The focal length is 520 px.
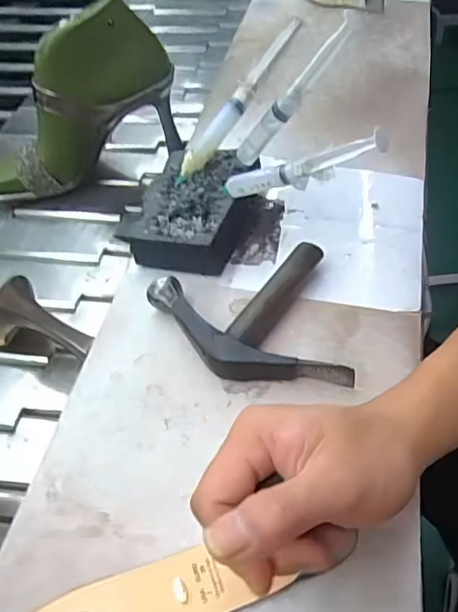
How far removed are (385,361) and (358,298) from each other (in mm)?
67

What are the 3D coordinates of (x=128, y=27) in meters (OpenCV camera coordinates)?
(-0.086, -0.266, 0.586)

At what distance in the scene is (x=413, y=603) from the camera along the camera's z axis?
0.26 metres

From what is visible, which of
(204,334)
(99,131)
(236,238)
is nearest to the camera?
(204,334)

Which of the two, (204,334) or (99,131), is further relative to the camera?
(99,131)

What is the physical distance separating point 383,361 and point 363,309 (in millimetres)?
52

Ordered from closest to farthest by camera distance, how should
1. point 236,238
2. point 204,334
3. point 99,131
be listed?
point 204,334, point 236,238, point 99,131

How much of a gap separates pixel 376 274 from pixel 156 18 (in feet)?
2.40

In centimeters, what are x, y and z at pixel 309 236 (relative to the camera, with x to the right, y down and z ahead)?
(7.7, -5.7, 46.8)

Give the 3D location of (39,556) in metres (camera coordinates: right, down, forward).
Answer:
(-0.109, 0.154, 0.323)

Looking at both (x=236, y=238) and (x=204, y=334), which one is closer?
(x=204, y=334)

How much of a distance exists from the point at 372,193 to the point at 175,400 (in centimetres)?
26.7

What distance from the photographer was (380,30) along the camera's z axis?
0.71 meters

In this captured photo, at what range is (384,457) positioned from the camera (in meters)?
0.23

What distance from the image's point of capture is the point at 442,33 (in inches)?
82.75

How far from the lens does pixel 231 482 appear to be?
23.3cm

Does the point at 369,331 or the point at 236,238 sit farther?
the point at 236,238

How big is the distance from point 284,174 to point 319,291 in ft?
0.30

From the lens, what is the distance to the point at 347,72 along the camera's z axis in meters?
0.62

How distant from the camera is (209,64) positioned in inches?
33.54

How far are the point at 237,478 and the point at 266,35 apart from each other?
0.66 m

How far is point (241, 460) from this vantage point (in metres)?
0.24

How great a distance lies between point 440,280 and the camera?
122.6 centimetres
